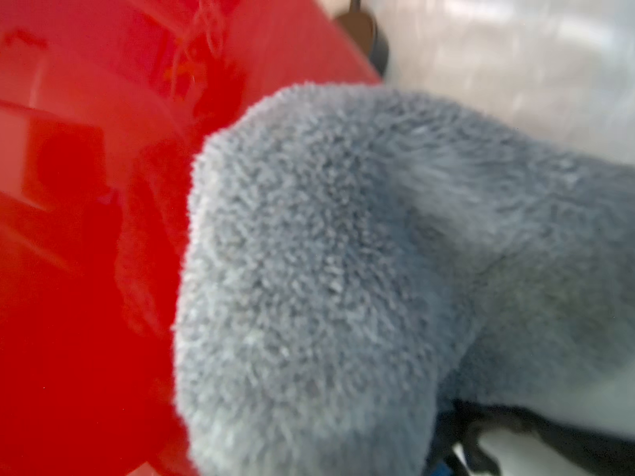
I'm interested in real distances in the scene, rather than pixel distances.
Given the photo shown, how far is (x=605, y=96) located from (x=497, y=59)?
1.66 inches

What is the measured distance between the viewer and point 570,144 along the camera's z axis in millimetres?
111

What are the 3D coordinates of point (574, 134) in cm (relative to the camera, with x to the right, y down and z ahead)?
(9.5, -3.6, 11.1)

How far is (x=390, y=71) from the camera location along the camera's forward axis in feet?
0.529

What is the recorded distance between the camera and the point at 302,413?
68 mm

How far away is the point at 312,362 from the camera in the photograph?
0.226ft

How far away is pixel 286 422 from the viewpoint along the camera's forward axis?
67 millimetres

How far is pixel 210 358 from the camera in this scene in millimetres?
67

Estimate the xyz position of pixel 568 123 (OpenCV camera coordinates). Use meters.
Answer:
(0.094, -0.041, 0.112)

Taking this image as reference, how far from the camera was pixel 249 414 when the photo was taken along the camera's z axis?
6.7cm

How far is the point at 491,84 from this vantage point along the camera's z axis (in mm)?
129

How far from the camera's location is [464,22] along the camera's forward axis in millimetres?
142

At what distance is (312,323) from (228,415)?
1.22 inches

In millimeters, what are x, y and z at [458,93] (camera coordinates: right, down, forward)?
(67, -66, 137)
